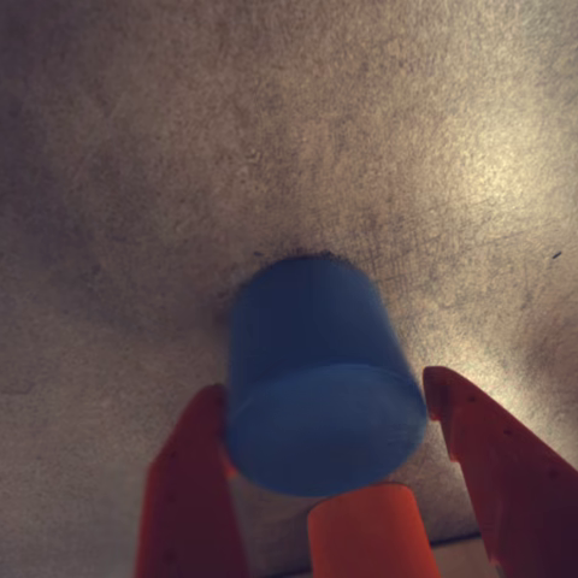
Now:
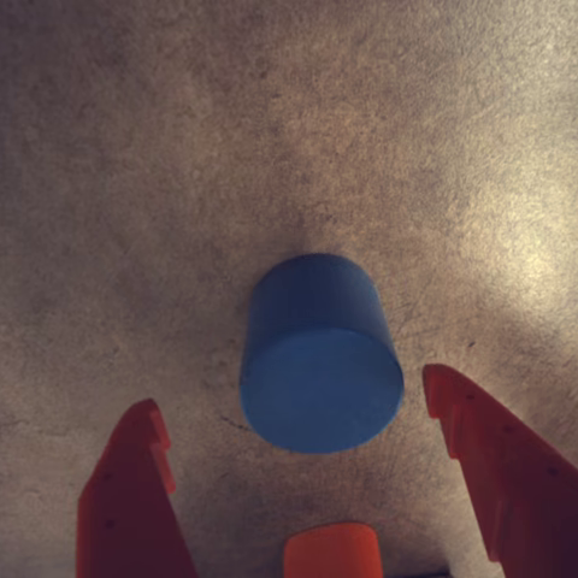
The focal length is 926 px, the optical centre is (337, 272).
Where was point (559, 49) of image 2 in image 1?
out of view
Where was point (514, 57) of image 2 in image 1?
out of view
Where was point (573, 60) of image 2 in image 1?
out of view
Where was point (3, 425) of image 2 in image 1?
out of view
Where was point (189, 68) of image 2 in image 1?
out of view
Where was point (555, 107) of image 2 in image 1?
out of view
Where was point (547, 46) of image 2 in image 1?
out of view
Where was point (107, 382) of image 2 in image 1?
[85, 314]
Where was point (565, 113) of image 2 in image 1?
out of view
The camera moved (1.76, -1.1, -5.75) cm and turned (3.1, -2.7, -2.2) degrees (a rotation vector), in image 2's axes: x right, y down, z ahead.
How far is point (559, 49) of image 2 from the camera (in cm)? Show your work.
Same point in image 1: out of view, so can't triangulate
Estimated depth ≈ 15.6 cm
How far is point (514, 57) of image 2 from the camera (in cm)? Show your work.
Same point in image 1: out of view, so can't triangulate
Estimated depth ≈ 15.4 cm
